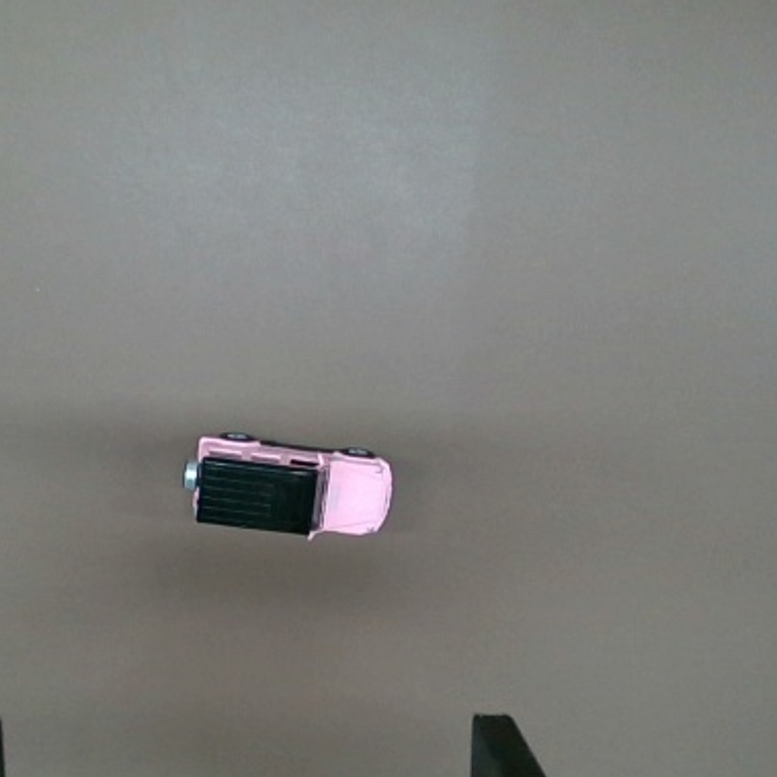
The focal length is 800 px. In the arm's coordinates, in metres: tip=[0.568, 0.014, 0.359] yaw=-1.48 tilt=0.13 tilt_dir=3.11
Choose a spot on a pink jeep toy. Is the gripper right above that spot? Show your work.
Pink jeep toy: at (249, 482)
Going straight down, the gripper lands at: (281, 405)
Gap right in the image ≈ -0.019 m
Gap up in the image ≈ -0.037 m
Image right, in the arm's axes = (cos(yaw), sin(yaw)) = (cos(-1.48), sin(-1.48)) = (0.091, -0.996)
Image up, in the arm's axes = (-sin(yaw), cos(yaw)) = (0.996, 0.091)
Move = gap right × image right + gap up × image up = -0.019 × (0.091, -0.996) + (-0.037) × (0.996, 0.091) = (-0.039, 0.016) m
Goal = tip + move = (0.568, 0.014) + (-0.039, 0.016) = (0.529, 0.030) m
Length of the move = √((-0.039)² + 0.016²) = 0.042 m
Lined up (within 0.02 m)? 0.042 ≥ 0.02, so no
